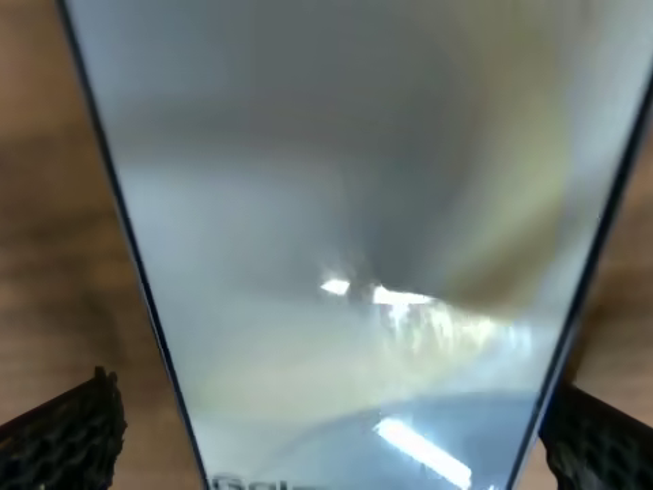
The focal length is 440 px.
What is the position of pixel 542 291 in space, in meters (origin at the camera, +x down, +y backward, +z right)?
(0.008, -0.075, 0.037)

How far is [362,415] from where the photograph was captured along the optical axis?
92mm

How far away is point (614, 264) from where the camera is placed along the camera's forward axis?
0.246ft

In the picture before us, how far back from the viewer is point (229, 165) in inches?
2.78

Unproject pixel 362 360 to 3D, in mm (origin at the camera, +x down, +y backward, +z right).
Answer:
(22, -86, 7)

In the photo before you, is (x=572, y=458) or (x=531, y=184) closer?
(x=531, y=184)

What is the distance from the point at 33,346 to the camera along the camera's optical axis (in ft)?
0.344

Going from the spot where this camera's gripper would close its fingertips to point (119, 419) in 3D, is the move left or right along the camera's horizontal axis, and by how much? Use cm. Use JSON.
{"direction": "left", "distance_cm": 4.6}

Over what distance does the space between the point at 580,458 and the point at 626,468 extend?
1.4 centimetres

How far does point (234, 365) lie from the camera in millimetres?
90

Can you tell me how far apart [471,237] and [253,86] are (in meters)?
0.041

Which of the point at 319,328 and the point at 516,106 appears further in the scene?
the point at 319,328

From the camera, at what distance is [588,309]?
8.0cm

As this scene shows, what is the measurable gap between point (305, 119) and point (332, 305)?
1.33 inches

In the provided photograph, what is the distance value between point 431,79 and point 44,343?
0.102 metres

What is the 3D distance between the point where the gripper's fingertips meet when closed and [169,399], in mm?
43

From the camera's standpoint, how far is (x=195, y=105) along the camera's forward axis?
2.60 inches

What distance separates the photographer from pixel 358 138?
0.215 ft

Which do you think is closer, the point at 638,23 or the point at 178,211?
the point at 638,23

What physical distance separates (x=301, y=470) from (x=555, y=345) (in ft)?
0.205

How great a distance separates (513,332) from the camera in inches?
3.14

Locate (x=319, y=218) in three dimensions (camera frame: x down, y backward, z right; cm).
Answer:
(-0.4, -7.4, -0.1)

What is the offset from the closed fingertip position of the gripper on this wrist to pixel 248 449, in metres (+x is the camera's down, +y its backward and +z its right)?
(0.013, -0.006, -0.019)

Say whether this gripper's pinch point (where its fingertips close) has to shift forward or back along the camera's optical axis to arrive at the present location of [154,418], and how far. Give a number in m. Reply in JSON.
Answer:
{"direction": "forward", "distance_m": 0.020}
